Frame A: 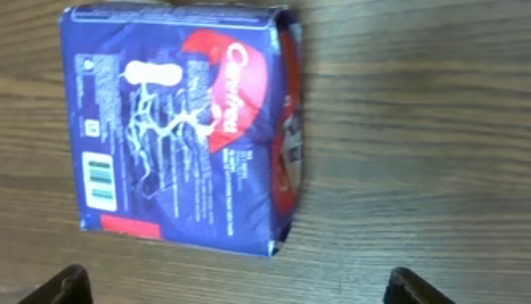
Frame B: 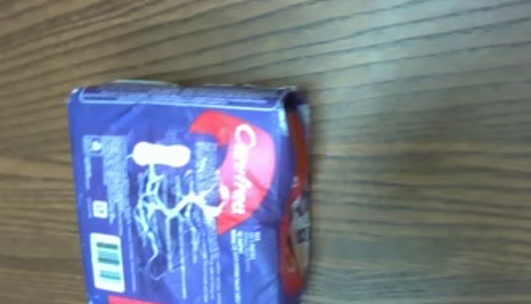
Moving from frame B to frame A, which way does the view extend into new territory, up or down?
down

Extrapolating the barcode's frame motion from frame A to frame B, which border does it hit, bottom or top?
bottom

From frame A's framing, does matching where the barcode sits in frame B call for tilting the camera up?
yes

